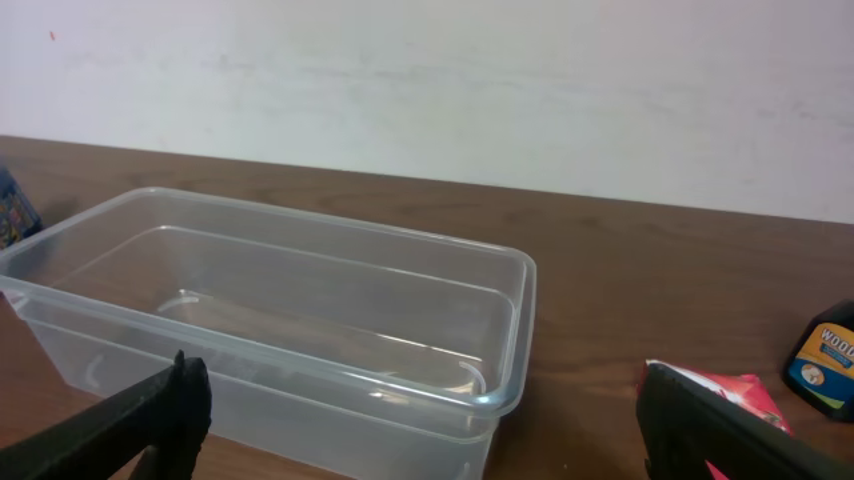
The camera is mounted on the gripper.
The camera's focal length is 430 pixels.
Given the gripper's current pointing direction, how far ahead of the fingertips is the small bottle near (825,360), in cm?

Still 15.9 cm.

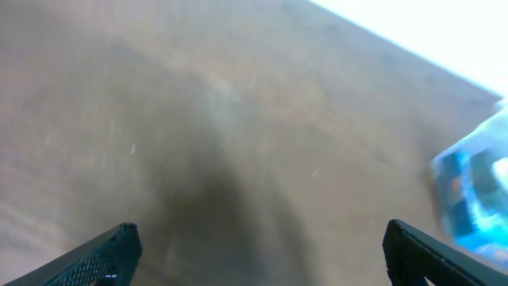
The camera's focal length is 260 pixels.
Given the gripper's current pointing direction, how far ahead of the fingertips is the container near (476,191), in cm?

Still 13.2 cm.

